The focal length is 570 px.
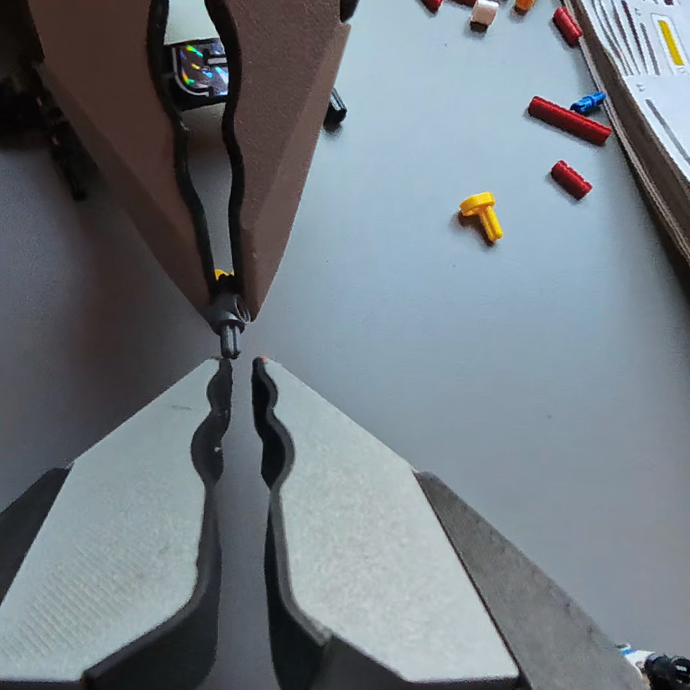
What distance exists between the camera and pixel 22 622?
0.194ft

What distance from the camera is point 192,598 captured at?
67 millimetres

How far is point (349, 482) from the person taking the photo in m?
0.093

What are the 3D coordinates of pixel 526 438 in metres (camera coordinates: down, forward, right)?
(0.032, 0.187, 0.053)

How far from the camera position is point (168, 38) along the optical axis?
22.0cm

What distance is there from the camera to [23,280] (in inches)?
6.49

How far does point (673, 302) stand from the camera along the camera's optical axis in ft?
0.733

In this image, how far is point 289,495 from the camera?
0.089 m

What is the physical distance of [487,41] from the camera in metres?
0.258

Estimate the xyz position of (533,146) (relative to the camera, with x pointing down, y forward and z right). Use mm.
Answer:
(-69, 240, 65)

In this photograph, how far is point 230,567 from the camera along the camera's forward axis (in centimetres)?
14.6
